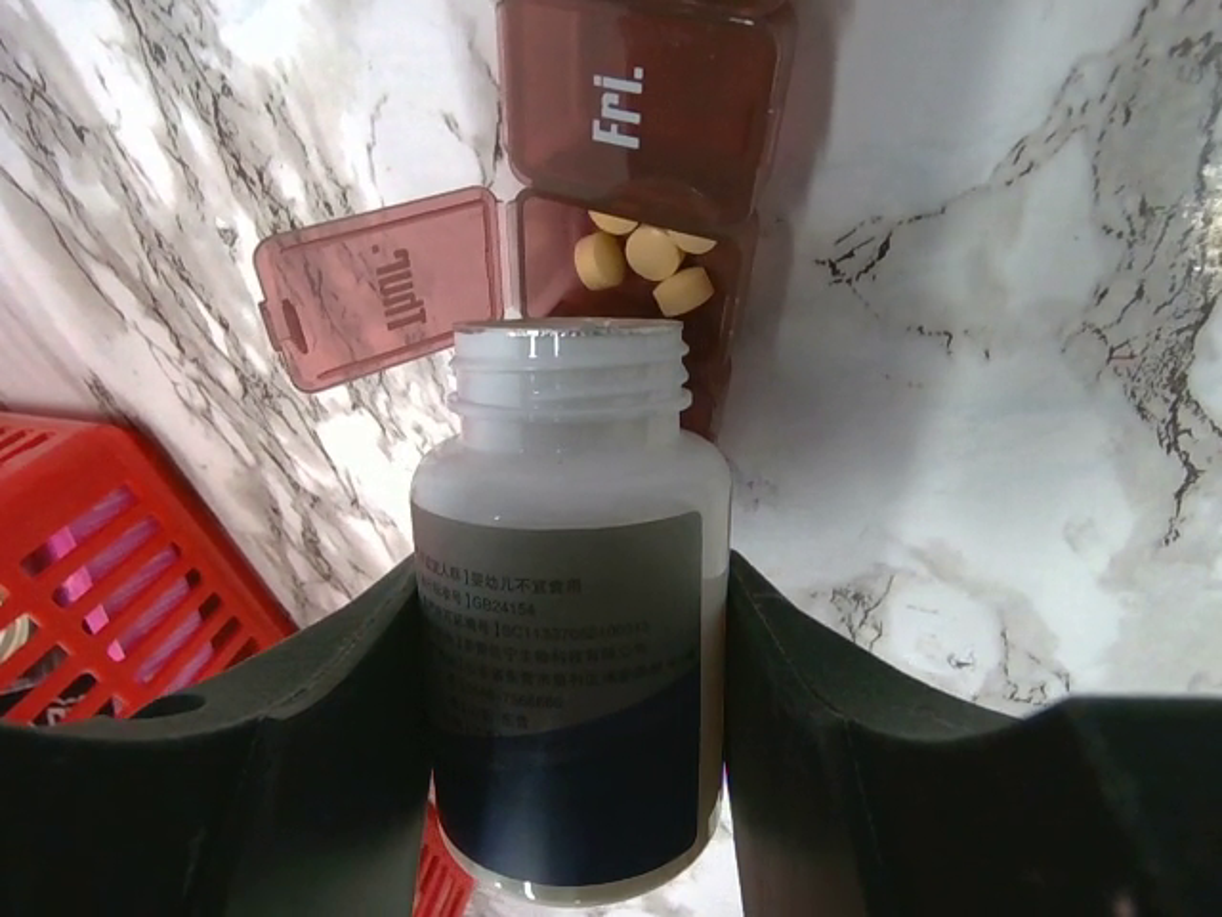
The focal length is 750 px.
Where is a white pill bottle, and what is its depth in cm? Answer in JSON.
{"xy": [569, 516], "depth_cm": 9.7}
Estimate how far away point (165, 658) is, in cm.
27.8
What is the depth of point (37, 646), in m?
0.234
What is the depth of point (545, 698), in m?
0.103
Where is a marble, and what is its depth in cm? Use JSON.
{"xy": [974, 434], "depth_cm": 13.9}
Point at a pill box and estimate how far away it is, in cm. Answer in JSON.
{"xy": [642, 106], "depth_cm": 10.0}
